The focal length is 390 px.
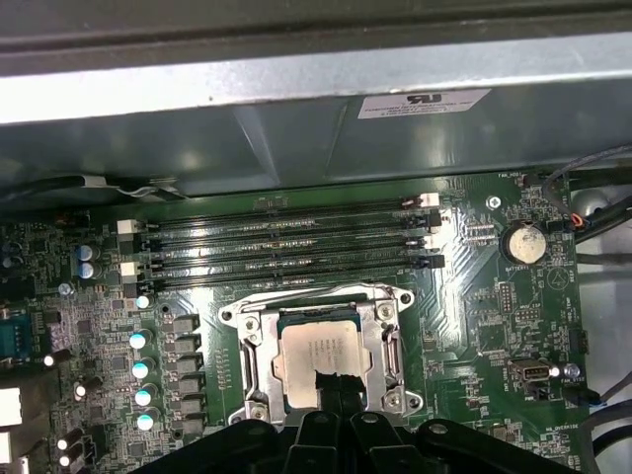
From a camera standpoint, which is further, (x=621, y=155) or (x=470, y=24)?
(x=621, y=155)

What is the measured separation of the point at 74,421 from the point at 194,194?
13.5 cm

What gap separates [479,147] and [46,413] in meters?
0.244

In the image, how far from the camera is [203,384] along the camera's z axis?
206 millimetres

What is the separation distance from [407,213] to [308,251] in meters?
0.055

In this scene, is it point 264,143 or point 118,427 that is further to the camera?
point 118,427

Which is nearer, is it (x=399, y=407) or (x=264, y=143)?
(x=264, y=143)

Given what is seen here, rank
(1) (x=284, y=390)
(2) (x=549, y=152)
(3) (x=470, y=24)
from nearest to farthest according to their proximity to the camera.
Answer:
(3) (x=470, y=24) → (2) (x=549, y=152) → (1) (x=284, y=390)

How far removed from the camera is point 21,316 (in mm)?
202

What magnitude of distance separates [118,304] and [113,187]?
6.7cm

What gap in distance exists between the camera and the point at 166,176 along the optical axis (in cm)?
17.1

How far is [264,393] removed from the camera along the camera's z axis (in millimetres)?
202

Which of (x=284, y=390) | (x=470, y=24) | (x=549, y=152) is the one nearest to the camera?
(x=470, y=24)

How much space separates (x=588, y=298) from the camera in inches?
8.96

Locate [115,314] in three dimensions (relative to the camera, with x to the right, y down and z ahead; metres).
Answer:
(-0.105, 0.038, 0.205)

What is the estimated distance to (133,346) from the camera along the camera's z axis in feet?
0.648

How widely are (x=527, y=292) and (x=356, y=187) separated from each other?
0.110 metres

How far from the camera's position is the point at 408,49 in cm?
5.8

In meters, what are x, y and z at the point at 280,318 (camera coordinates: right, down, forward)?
(-0.017, 0.039, 0.204)

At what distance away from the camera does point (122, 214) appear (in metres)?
0.205

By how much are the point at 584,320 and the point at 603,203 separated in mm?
70

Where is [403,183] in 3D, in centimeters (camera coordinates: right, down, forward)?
(4.7, -3.2, 20.8)

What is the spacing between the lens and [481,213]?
0.693ft
